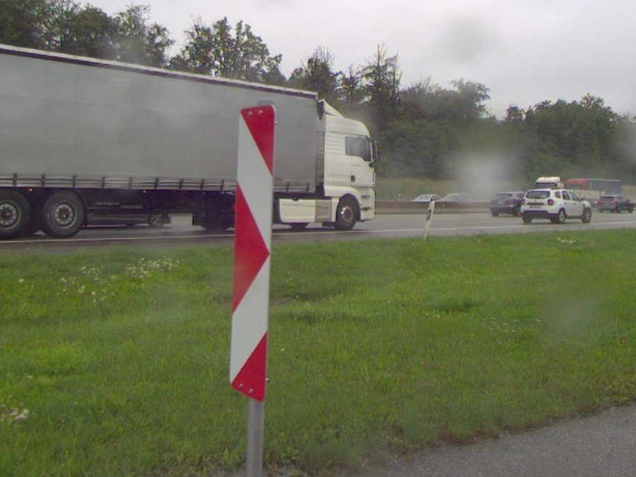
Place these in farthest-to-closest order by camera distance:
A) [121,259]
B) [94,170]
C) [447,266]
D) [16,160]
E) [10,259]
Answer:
[94,170] → [16,160] → [447,266] → [121,259] → [10,259]

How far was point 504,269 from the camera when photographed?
12.5m

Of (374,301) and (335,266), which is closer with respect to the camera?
(374,301)

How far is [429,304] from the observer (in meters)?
7.89

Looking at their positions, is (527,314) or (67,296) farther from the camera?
(67,296)

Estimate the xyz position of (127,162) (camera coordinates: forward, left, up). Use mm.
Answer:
(16985, 4660, 1764)

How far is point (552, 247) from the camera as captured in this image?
56.5 feet

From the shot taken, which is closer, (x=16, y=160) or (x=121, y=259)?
(x=121, y=259)

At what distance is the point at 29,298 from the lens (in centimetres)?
849

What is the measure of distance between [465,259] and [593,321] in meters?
7.81

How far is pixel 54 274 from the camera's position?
974cm

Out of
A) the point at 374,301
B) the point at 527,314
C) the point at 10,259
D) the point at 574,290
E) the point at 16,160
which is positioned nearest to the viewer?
the point at 527,314

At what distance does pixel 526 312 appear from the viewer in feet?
23.6

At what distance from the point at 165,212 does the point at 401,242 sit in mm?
6020

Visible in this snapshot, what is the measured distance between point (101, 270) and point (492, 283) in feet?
18.2

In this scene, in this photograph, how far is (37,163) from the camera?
15163 millimetres

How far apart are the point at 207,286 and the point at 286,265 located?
2.09 m

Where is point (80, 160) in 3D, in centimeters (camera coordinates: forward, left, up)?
(1608, 551, 172)

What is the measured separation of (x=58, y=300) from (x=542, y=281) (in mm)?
6127

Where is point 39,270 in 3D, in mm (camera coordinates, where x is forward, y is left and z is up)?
(9827, 3933, -427)

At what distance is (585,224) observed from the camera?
24233 mm

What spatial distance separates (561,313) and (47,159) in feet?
39.3

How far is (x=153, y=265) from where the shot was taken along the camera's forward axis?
419 inches
